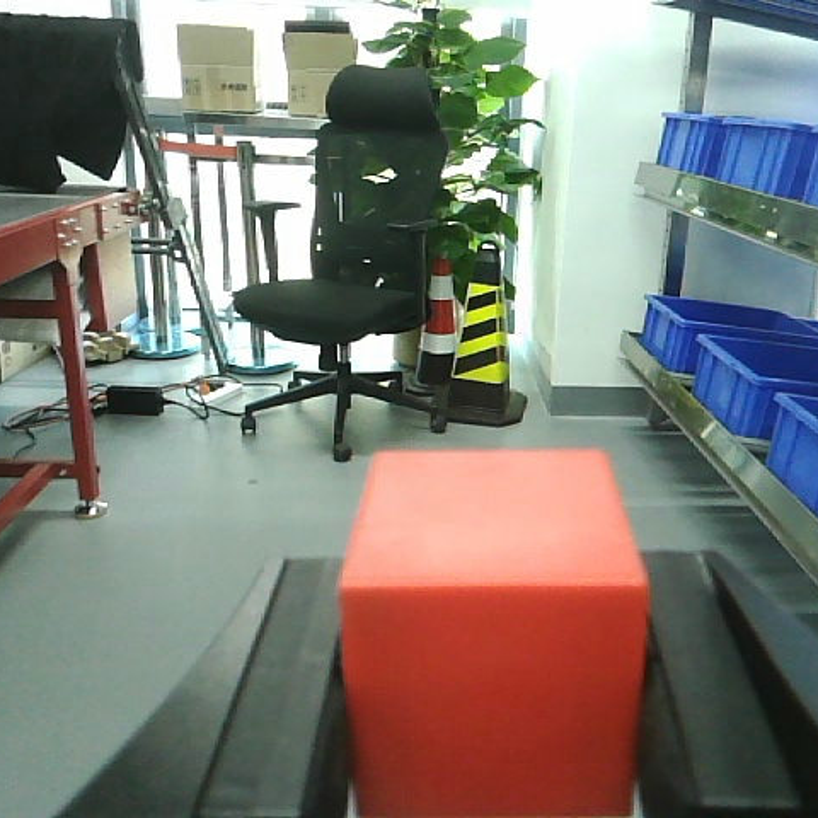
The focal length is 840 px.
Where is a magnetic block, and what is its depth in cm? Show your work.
Pixel: (495, 588)
Edge pixels: (343, 635), (645, 632)
Span in the image = sqrt((645 - 343)^2 + (635 - 632)^2) = 302 px
Real span: about 3.1 cm
Depth = focal length * real span / span in the image = 840 * 3.1 / 302 = 8.6 cm
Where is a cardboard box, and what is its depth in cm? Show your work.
Pixel: (218, 67)
Edge pixels: (181, 71), (256, 64)
Span in the image = sqrt((256 - 181)^2 + (71 - 64)^2) = 75 px
Real span: about 27.4 cm
Depth = focal length * real span / span in the image = 840 * 27.4 / 75 = 306.9 cm
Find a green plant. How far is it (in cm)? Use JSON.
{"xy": [476, 75], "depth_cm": 318.9}
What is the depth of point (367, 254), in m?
2.995
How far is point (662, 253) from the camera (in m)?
2.879
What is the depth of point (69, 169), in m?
2.549
